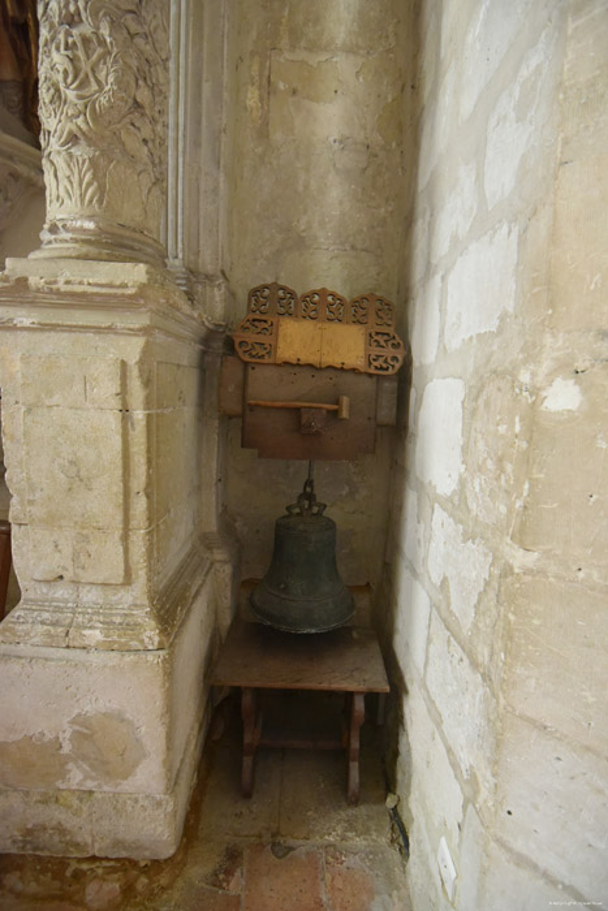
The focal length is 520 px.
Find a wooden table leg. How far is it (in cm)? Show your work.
Location: (354, 745)
Endpoints: (352, 802), (357, 693)
Size in pixels = sqrt((357 - 352)^2 + (802 - 693)^2) = 109 px
True size ≈ 34.1 cm
Distance from the camera = focal length * true size / size in pixels = 520 * 34.1 / 109 = 162.7 cm
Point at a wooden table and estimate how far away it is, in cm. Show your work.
Location: (301, 672)
Endpoints: (212, 670), (386, 693)
Size in pixels = sqrt((386 - 212)^2 + (693 - 670)^2) = 176 px
True size ≈ 55.8 cm
Distance from the camera = focal length * true size / size in pixels = 520 * 55.8 / 176 = 164.9 cm
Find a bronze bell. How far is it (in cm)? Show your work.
Location: (304, 573)
Endpoints: (301, 631), (309, 475)
Size in pixels = sqrt((309 - 301)^2 + (631 - 475)^2) = 156 px
True size ≈ 51.7 cm
Distance from the camera = focal length * true size / size in pixels = 520 * 51.7 / 156 = 172.3 cm
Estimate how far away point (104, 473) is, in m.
1.30
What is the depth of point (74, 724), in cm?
135.7
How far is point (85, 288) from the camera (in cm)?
120.4
